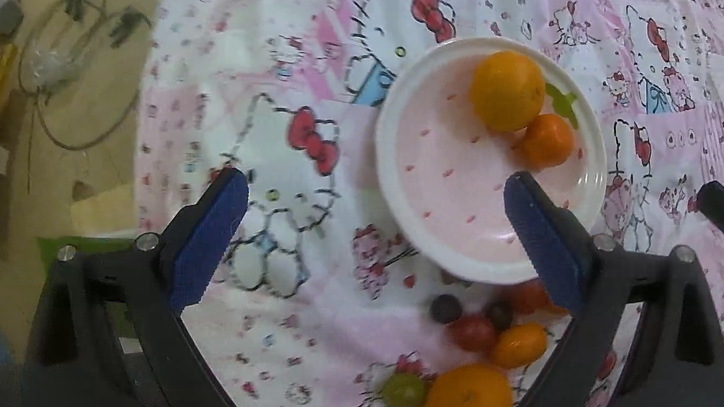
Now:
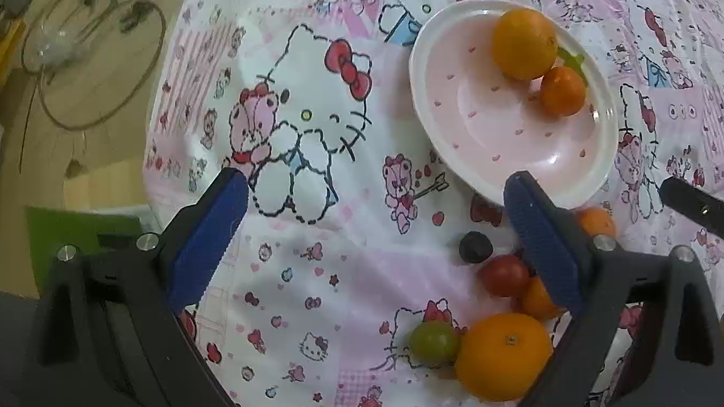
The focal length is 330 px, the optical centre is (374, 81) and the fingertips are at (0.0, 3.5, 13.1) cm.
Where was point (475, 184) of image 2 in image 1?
[442, 260]
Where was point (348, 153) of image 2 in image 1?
[316, 230]
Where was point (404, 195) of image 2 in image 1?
[375, 264]
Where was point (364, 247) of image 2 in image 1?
[336, 317]
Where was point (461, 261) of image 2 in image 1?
[431, 320]
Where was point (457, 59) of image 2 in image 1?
[433, 111]
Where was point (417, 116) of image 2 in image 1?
[383, 194]
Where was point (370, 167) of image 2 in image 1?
[340, 241]
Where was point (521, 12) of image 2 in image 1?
[506, 55]
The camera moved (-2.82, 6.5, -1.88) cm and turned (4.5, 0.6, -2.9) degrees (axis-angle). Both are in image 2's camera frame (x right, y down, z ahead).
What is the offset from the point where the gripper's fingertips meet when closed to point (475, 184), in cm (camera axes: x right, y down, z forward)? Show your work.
In image 1: (442, 260)
Lens distortion: too large to triangulate
Estimated depth ≈ 19.4 cm
Right of the camera ≈ 6.3 cm
Down from the camera ≈ 6.5 cm
Offset = (right, down, depth) - fingertips = (6.3, 6.5, 19.4) - (0.0, 3.5, 13.1) = (6.3, 3.0, 6.3) cm
Between the fingers? no
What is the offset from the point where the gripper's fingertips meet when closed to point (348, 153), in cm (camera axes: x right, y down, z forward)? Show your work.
In image 1: (316, 230)
Lens distortion: too large to triangulate
Estimated depth ≈ 20.9 cm
Right of the camera = (x - centre x) · depth / focal length = (348 - 374) · 20.9 / 330 = -1.6 cm
Down from the camera = (y - centre y) · depth / focal length = (153 - 81) · 20.9 / 330 = 4.6 cm
Offset = (right, down, depth) - fingertips = (-1.6, 4.6, 20.9) - (0.0, 3.5, 13.1) = (-1.6, 1.1, 7.8) cm
Between the fingers? no
